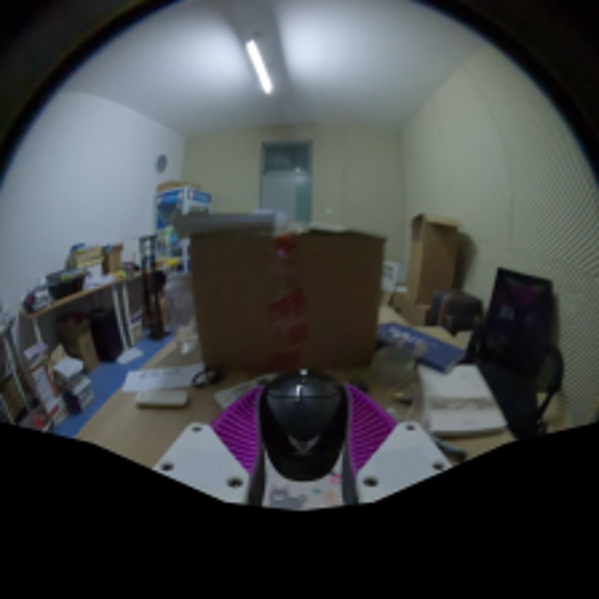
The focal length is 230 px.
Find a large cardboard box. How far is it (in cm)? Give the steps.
Pixel: (314, 303)
Edges: (195, 299), (377, 303)
Span in the image = √((377 − 195)² + (303 − 299)²) = 182 px
Actual span ≈ 40.0 cm
Distance from the camera = focal length × actual span ÷ span in the image = 230 × 40.0 ÷ 182 = 50.5 cm
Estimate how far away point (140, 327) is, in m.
2.27
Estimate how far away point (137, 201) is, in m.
2.49
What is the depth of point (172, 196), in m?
2.89
